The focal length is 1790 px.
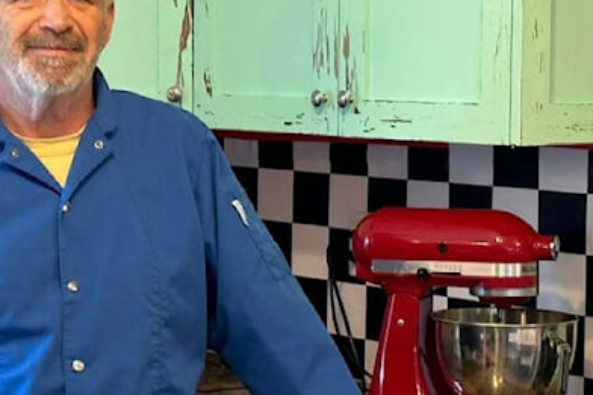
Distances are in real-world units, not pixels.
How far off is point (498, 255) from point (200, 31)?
731mm

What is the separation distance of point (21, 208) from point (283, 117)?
2.23 feet

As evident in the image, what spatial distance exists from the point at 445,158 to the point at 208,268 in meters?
0.76

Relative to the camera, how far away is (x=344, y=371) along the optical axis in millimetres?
2520

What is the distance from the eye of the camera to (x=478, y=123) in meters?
2.60

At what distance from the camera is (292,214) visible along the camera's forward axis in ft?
11.4

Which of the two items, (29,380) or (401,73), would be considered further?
(401,73)

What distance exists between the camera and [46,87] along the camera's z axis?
2.37 meters

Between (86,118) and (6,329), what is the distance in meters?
0.33

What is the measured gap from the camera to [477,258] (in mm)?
2692

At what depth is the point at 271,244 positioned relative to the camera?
2.55m

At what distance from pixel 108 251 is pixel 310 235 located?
1.09 meters

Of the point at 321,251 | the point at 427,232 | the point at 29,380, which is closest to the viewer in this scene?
the point at 29,380

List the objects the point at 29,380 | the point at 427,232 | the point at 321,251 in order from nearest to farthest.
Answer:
1. the point at 29,380
2. the point at 427,232
3. the point at 321,251

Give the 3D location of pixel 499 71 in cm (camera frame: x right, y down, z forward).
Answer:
(29, -18, 257)

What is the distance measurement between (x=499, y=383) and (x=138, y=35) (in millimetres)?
898

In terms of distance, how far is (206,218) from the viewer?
8.22 ft

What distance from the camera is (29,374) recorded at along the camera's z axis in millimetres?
2304

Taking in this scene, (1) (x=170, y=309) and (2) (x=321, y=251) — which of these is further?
(2) (x=321, y=251)

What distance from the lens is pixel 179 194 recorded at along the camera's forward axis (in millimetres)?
2465

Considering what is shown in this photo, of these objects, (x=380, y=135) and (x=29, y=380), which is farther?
(x=380, y=135)

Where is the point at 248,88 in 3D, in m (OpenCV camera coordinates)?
(-0.08, -0.18, 3.01)

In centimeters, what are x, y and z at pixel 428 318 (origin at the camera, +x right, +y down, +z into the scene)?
(21, 19, 279)
